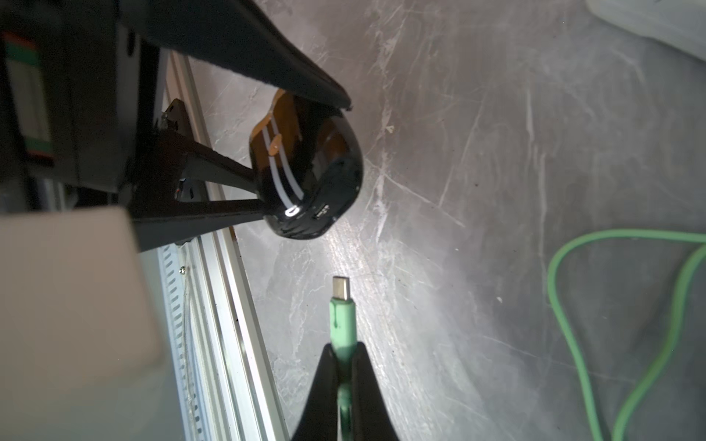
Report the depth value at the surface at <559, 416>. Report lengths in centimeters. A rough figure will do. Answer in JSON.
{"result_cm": 13}

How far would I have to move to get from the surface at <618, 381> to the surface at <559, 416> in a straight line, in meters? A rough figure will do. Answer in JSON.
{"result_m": 0.03}

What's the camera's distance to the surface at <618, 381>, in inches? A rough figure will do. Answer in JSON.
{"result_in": 5}

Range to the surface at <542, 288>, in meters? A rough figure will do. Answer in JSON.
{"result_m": 0.14}

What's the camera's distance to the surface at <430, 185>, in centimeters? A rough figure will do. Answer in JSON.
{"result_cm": 18}

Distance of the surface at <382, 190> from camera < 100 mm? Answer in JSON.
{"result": false}

